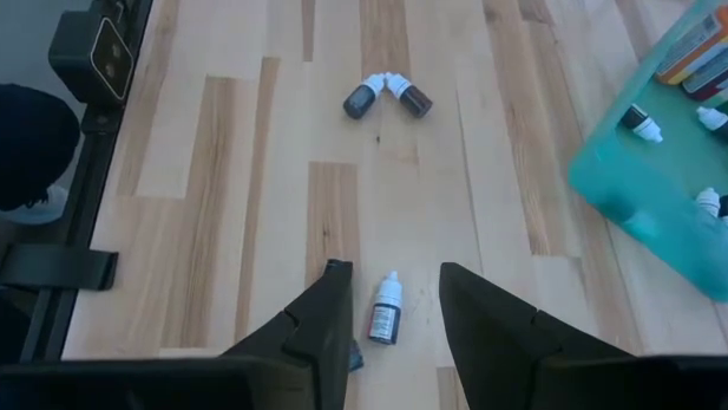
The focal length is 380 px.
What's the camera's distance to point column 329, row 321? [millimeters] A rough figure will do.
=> 69
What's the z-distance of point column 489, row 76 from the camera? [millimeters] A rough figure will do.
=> 372
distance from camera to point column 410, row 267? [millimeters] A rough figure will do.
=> 282
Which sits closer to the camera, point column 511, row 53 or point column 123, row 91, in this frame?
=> point column 123, row 91
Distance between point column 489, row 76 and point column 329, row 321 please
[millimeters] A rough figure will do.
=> 359
